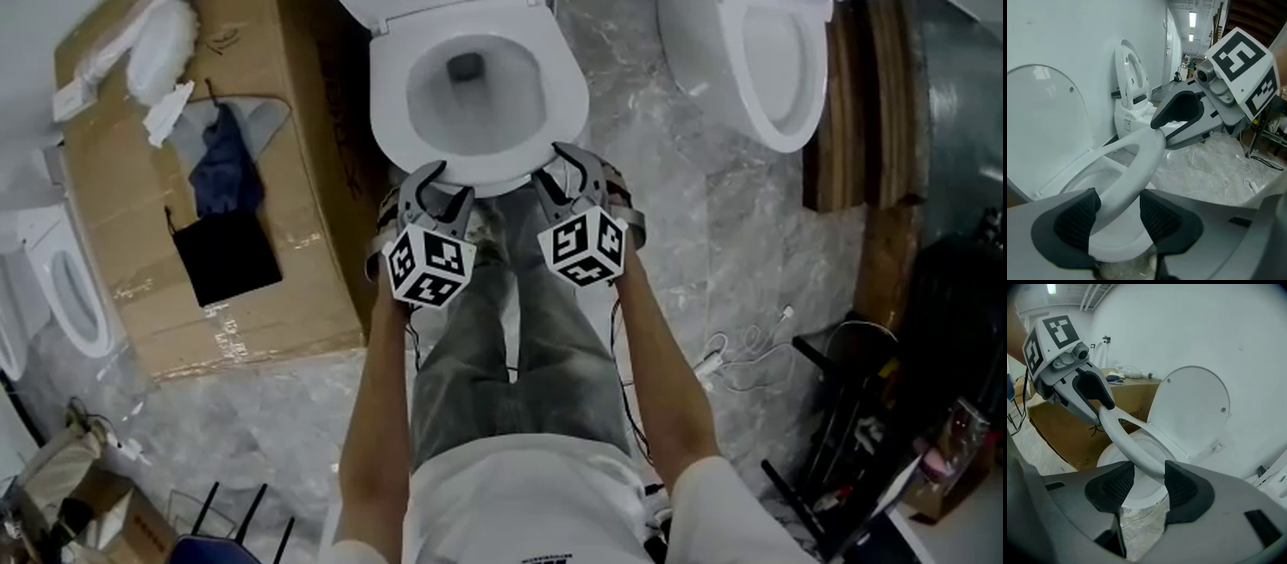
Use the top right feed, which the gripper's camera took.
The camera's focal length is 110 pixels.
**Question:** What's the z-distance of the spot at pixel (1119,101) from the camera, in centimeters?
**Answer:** 88.1 cm

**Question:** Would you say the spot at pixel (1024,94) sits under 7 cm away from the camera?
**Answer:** No

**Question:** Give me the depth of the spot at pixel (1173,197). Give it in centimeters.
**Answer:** 8.1 cm

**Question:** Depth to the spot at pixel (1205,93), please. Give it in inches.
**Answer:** 6.0 in

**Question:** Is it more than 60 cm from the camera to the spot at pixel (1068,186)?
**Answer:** No

